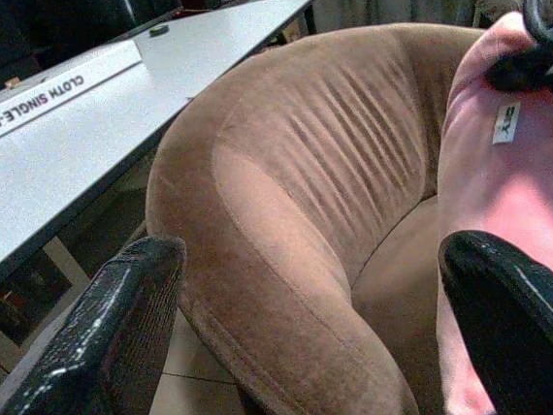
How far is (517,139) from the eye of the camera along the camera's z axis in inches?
10.96

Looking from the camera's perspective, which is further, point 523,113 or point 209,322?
point 209,322

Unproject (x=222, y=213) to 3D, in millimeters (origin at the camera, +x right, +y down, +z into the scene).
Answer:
(-59, 7, 438)

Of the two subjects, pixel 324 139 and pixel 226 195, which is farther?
pixel 324 139

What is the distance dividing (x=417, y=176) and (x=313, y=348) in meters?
0.537

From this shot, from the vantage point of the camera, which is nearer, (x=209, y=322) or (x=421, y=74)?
(x=209, y=322)

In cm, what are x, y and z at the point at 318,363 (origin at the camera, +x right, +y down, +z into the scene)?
(3.7, 13.7, 34.7)

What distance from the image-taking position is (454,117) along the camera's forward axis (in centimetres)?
32.7

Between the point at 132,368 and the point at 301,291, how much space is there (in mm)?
324

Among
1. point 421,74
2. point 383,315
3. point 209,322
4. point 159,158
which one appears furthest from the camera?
point 421,74

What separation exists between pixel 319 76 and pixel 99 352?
687 mm

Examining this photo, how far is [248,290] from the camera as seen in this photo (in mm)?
378

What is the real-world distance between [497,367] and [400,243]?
2.258 feet

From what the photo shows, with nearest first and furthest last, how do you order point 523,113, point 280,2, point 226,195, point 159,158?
point 523,113
point 226,195
point 159,158
point 280,2

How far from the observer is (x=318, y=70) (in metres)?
0.697

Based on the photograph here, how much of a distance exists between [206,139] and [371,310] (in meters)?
0.375

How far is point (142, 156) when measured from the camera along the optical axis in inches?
21.32

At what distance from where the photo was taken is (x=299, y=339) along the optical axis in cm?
35.4

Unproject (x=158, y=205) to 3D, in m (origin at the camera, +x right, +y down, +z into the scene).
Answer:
(-0.139, -0.003, 0.470)

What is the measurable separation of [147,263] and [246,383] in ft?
1.033

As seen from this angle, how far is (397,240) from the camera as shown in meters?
0.750

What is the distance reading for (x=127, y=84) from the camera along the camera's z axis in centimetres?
84.7

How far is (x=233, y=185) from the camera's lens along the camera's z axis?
1.575ft
